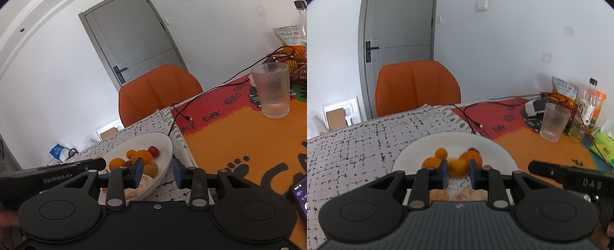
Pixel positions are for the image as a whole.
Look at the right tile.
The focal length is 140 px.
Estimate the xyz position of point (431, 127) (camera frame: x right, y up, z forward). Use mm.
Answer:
(-77, 3, 385)

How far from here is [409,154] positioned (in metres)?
0.241

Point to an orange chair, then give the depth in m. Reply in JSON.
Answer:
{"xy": [416, 87], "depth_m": 0.715}

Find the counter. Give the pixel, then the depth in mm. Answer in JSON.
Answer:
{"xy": [354, 138], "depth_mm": 308}

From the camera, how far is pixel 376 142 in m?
0.303

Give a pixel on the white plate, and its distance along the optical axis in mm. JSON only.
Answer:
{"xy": [414, 152], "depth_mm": 251}

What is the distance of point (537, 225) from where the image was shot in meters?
0.041

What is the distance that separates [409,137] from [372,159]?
108 mm

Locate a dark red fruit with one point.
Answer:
(471,149)

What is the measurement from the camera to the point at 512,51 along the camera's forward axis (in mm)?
716

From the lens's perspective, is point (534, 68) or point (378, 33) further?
point (378, 33)

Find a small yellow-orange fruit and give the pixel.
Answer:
(457, 168)

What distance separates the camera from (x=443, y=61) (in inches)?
54.64

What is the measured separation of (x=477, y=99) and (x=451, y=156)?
906 mm

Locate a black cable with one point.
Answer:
(467, 117)

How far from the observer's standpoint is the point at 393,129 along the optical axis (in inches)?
14.06

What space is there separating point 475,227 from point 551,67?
2.497 feet

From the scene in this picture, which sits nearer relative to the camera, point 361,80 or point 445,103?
point 445,103

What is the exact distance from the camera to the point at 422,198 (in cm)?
6.4

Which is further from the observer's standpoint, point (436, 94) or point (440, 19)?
point (440, 19)

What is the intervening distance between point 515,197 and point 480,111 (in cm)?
45.1

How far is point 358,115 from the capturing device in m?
1.304

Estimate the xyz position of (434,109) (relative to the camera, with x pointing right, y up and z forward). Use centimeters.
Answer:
(-8.7, 6.8, 49.2)
